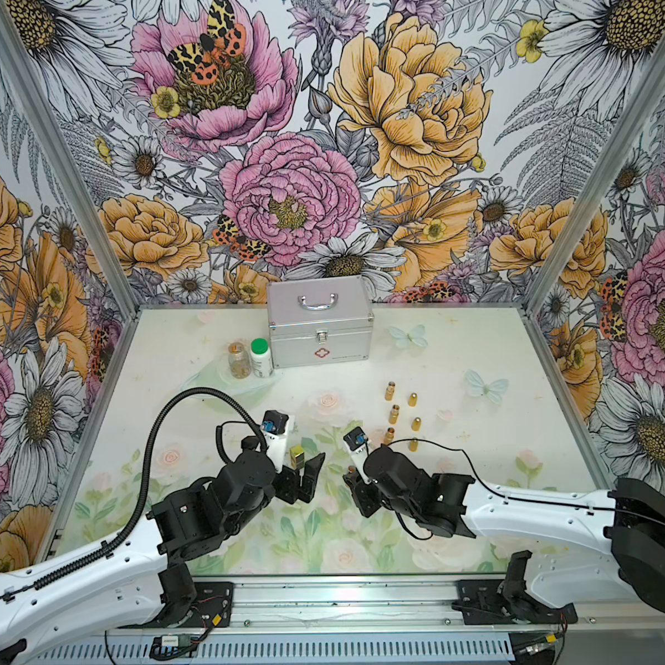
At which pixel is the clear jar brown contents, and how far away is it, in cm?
(239, 363), 105.5 cm
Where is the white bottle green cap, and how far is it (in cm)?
(260, 348), 101.7 cm
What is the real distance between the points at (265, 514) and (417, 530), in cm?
30.6
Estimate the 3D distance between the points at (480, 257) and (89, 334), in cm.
105.0
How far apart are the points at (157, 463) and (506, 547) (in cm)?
74.5
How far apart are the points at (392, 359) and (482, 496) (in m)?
0.58
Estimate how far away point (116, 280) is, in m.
1.18
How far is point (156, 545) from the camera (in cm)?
51.3
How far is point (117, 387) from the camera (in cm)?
106.4
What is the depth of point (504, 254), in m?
1.14
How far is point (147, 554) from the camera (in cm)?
50.3
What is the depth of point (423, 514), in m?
0.62
